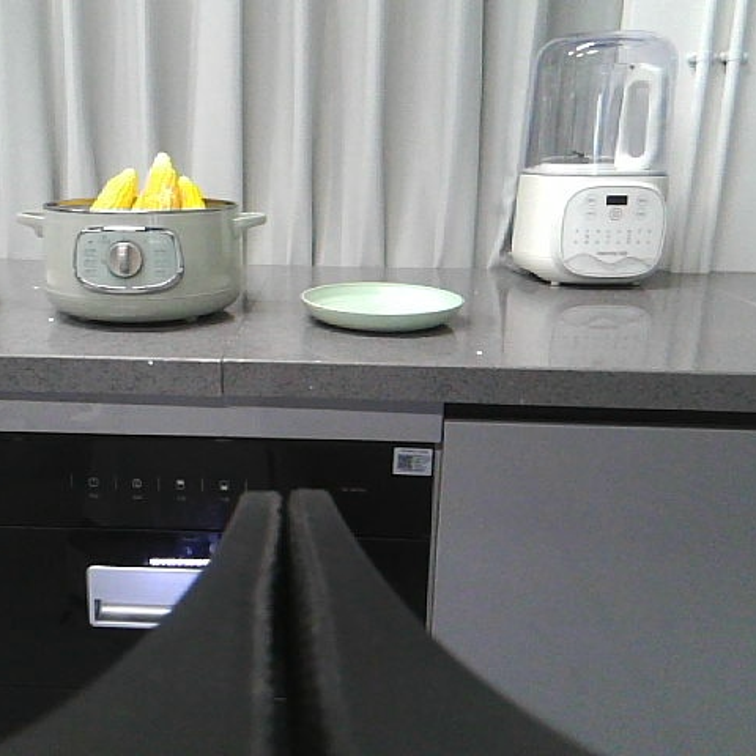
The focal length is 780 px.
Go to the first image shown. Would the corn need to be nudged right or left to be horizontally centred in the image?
right
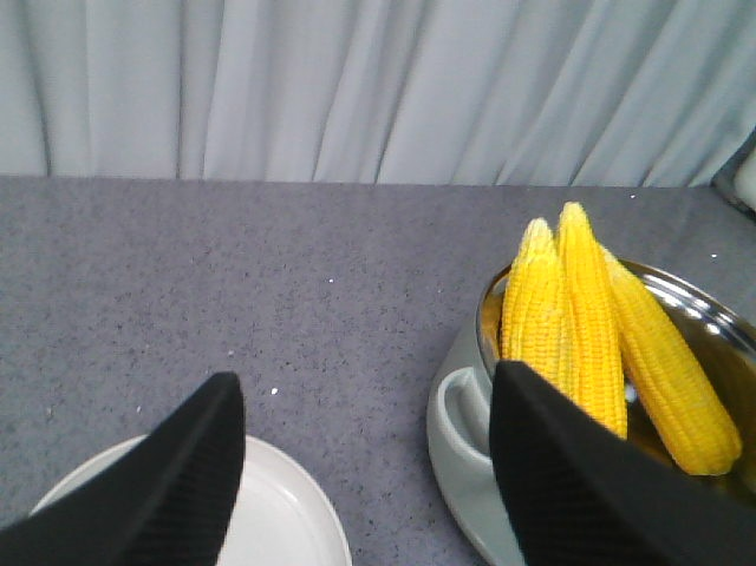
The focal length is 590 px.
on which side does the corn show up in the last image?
right
